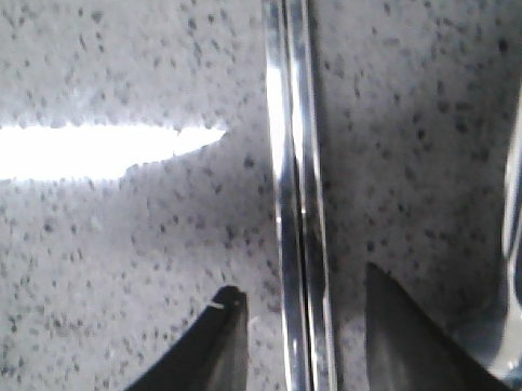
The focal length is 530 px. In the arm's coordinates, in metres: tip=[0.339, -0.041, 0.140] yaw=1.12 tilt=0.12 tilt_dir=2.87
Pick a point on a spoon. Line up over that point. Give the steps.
Spoon: at (503, 337)
Where the gripper would land: (313, 274)
Gap right in the picture ~ 0.051 m
Gap up in the picture ~ -0.020 m
Picture right, in the arm's axes = (cos(yaw), sin(yaw)) = (cos(1.12), sin(1.12)) = (0.436, 0.900)
Picture up, in the arm's axes = (-sin(yaw), cos(yaw)) = (-0.900, 0.436)
Move = gap right * picture right + gap up * picture up = 0.051 * (0.436, 0.900) + (-0.020) * (-0.900, 0.436) = (0.040, 0.037) m
New position = tip + move = (0.339, -0.041) + (0.040, 0.037) = (0.379, -0.004) m
Distance to move = sqrt(0.040**2 + 0.037**2) = 0.054 m
Lined up to begin with (within 0.02 m)? 0.054 >= 0.02, so no
